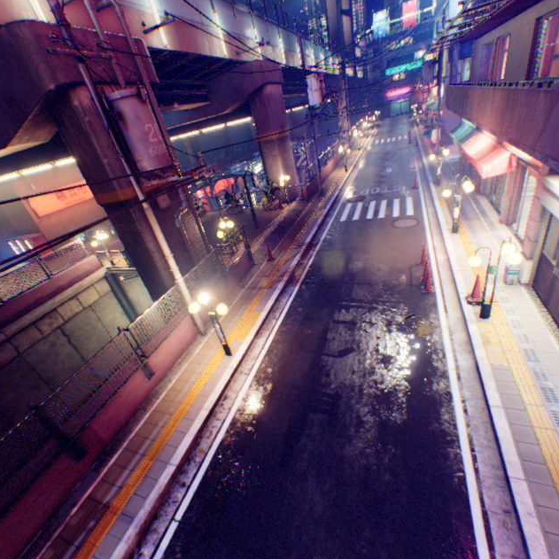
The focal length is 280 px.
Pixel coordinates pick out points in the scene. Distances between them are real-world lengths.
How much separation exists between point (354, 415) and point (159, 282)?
27.4ft

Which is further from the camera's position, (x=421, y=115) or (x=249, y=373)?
(x=421, y=115)

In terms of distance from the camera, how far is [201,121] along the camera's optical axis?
2211 cm

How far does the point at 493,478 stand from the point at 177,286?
349 inches

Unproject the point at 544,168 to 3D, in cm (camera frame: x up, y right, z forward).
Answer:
(286, 684, 731)

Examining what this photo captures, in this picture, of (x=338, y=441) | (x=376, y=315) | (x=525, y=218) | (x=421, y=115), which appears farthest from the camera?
(x=421, y=115)

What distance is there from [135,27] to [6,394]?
16.9 m

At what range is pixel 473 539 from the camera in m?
4.46

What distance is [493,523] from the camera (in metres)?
4.56

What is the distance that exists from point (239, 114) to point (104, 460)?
2172 cm

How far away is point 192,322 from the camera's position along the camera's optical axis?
9846 millimetres

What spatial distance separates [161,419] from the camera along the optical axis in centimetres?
739

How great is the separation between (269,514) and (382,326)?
5711 mm

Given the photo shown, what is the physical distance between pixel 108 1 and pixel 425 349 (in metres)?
13.8

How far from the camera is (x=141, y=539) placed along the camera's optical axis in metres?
5.39

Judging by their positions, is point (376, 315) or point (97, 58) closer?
point (97, 58)

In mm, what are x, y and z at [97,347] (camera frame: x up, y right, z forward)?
(-4218, -11219, 17519)

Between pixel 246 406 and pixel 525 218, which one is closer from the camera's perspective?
pixel 246 406

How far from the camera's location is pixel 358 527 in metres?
4.88

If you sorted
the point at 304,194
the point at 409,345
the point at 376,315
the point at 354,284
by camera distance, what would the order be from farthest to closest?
the point at 304,194
the point at 354,284
the point at 376,315
the point at 409,345

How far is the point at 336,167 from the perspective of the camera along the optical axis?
30.2 metres

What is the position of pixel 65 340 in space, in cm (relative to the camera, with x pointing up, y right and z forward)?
(-342, -1197, 1583)

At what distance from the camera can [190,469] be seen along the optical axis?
631 centimetres
